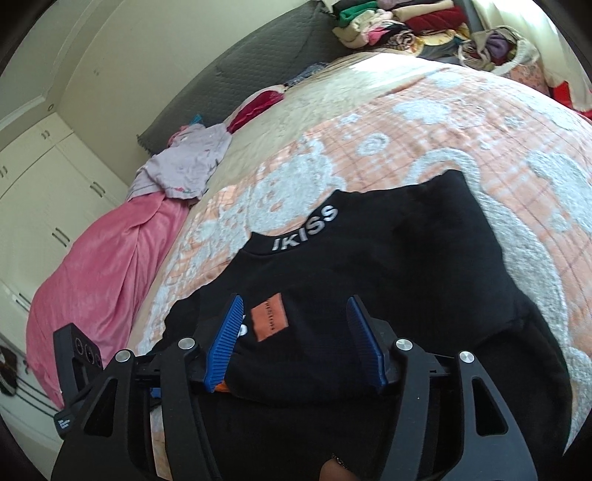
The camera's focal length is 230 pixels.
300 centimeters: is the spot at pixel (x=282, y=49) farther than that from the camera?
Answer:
No.
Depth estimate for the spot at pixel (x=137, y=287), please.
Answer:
Around 56.2 centimeters.
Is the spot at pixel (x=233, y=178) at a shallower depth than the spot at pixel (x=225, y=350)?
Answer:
No.
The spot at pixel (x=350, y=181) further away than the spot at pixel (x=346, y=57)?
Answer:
No.
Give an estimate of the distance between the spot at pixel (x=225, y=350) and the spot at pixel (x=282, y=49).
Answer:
The distance is about 201.7 centimeters.
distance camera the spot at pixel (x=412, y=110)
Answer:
Somewhere near 33.6 centimeters.
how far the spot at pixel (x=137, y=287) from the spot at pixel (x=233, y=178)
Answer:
approx 46.0 centimeters
